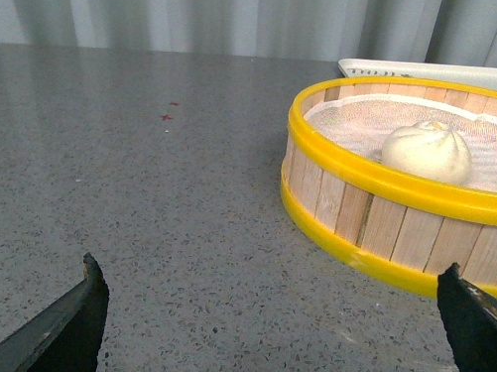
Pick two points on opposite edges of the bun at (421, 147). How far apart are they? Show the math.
Physical size: about 5.6 cm
Edges: (386, 138), (471, 160)
Apparent size = sqrt((471 - 386)^2 + (160 - 138)^2) = 88 px
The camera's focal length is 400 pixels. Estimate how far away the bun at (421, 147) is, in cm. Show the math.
Distance from the camera = focal length * physical size / apparent size = 400 * 5.6 / 88 = 25.5 cm
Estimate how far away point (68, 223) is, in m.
0.26
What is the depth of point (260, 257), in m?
0.24
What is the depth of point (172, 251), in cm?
24.2
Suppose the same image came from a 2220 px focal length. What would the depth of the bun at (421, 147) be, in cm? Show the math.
Distance from the camera = focal length * physical size / apparent size = 2220 * 5.6 / 88 = 141.3 cm
